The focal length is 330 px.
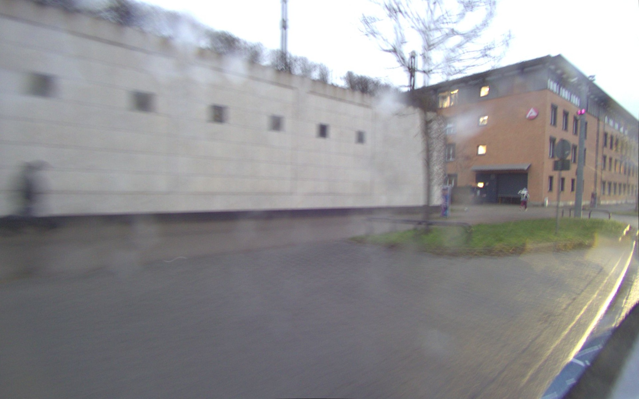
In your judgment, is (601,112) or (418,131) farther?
(601,112)

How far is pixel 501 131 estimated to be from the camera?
115 feet

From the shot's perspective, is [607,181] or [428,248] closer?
[428,248]

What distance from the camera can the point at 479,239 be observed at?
8120 millimetres

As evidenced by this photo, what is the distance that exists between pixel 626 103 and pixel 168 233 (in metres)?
62.0

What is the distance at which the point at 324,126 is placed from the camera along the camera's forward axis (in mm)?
14369

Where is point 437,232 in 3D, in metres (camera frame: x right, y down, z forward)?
(3.23, 0.95, 8.74)

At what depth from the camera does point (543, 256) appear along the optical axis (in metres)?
7.59

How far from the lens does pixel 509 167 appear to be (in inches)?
1316

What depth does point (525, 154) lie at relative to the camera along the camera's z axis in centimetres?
3312

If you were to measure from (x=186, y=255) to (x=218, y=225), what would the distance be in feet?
6.36

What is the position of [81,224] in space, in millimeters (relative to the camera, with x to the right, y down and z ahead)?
(-6420, 760, 9060)

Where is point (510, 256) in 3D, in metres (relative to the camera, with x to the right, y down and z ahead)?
(4.28, 1.29, 7.24)

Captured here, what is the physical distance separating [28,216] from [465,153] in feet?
128

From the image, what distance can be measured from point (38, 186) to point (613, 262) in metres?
12.9

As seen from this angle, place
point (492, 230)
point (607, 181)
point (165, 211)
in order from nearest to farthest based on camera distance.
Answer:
point (492, 230)
point (165, 211)
point (607, 181)

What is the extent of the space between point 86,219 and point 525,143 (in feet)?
121

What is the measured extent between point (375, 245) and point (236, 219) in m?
5.71

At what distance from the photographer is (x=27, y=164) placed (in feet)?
24.6

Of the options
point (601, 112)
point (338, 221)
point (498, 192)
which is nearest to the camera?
point (338, 221)

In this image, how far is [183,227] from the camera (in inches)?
361

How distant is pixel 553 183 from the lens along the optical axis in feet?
111
